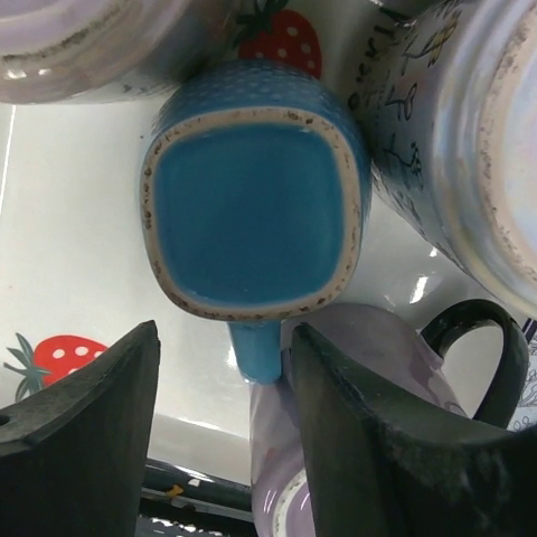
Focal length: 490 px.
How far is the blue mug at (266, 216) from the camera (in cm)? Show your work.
Physical size ≈ 5.6 cm
Opposite edges: (154, 134), (350, 279)
Size in the image = sqrt((350 - 154)^2 + (279 - 134)^2) = 244 px
Depth = focal length * physical size / size in the image = 490 * 5.6 / 244 = 11.2 cm
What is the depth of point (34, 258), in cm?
22.7
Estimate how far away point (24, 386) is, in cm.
24.8
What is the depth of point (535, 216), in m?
0.09
